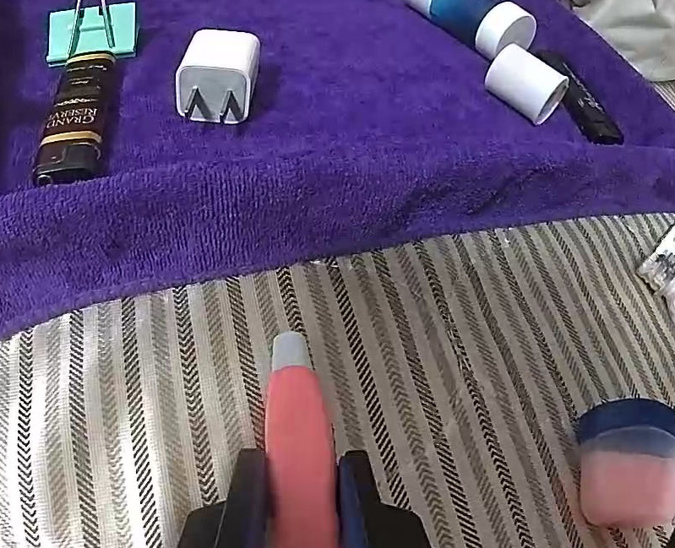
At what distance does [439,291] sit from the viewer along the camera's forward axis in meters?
0.166

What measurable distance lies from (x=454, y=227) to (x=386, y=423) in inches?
2.94

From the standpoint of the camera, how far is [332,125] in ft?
0.652

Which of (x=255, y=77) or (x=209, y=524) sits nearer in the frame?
(x=209, y=524)

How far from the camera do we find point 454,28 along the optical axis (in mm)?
261

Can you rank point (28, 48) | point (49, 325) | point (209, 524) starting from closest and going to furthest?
point (209, 524) → point (49, 325) → point (28, 48)

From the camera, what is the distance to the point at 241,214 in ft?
0.444

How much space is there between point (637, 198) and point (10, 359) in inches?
9.62

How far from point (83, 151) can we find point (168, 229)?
5.7 cm

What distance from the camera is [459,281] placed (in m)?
0.170

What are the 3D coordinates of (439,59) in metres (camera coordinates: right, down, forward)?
(0.054, -0.112, 0.250)

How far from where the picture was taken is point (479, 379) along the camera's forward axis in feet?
0.491

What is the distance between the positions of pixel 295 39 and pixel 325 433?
0.194 m

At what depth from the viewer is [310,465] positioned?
0.113 metres

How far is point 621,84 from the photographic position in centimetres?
24.6

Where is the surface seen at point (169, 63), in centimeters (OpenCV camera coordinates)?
(-7.2, -9.5, 20.9)

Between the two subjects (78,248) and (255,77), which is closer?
(78,248)

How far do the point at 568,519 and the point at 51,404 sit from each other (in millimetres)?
149

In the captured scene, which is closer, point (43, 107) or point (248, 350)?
point (248, 350)

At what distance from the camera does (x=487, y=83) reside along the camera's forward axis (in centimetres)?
23.1

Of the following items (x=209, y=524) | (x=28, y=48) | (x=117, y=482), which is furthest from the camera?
(x=28, y=48)

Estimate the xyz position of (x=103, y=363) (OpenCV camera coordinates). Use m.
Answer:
(-0.064, 0.023, 0.130)

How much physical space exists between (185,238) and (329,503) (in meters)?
0.078
